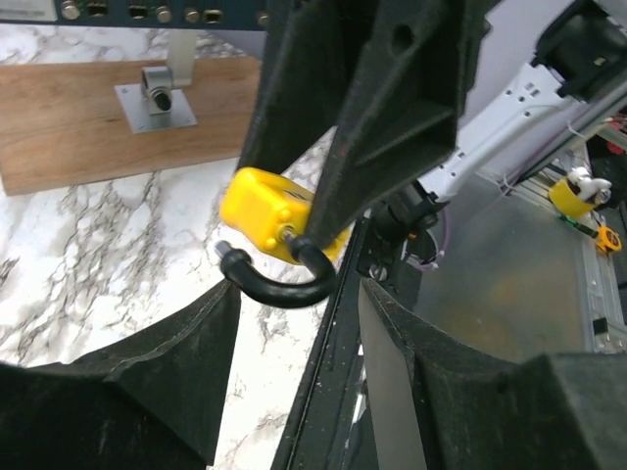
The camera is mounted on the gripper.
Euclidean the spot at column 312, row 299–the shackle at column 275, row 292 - 11 mm
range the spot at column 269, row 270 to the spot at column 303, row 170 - 207 mm
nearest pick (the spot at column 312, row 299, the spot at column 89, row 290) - The spot at column 312, row 299
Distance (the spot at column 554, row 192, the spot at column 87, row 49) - 994 mm
